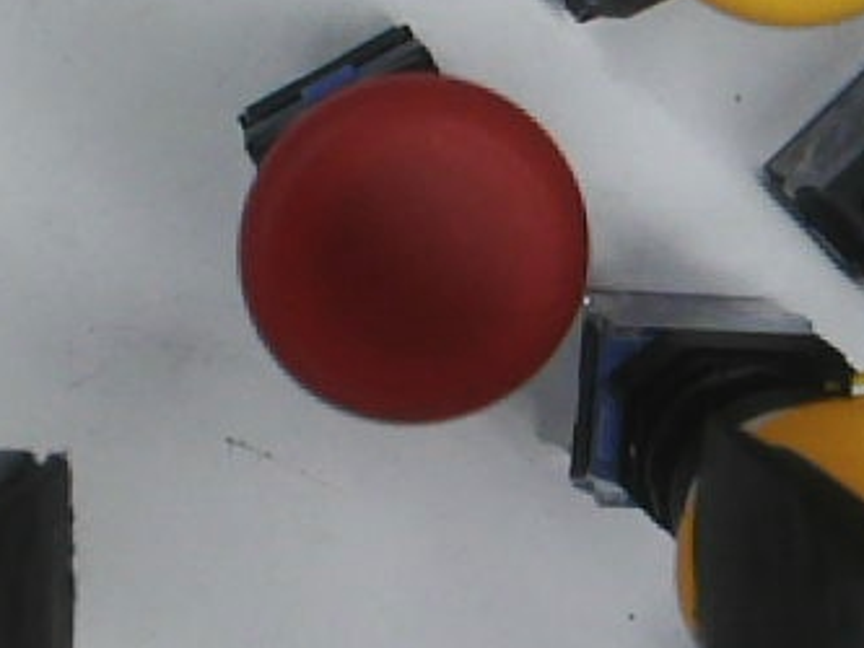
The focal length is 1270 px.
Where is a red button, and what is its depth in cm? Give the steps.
Location: (416, 211)
Edge pixels: (240, 248), (587, 248)
Size in the image = 587 − 240 = 347 px
Real size ≈ 3.8 cm
Distance from the camera = focal length × real size ÷ size in the image = 1270 × 3.8 ÷ 347 = 13.9 cm
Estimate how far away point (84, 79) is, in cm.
20.5
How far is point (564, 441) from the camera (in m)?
0.22
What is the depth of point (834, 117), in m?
0.21
